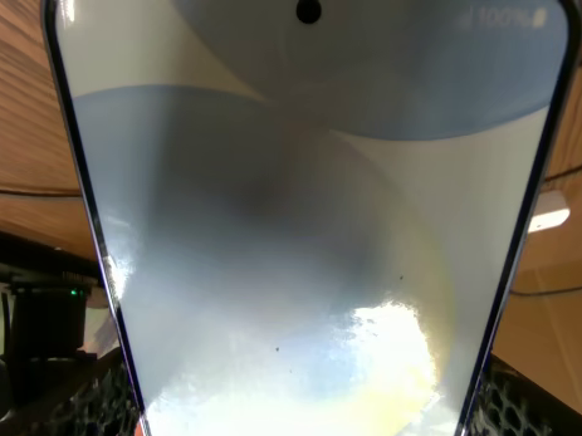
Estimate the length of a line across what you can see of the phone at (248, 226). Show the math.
Real size ≈ 7.6 cm
Edges: (92, 226), (526, 226)
Apparent size = 526 − 92 = 434 px
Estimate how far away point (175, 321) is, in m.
0.081
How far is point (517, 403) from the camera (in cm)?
7.3
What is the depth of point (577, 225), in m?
0.552
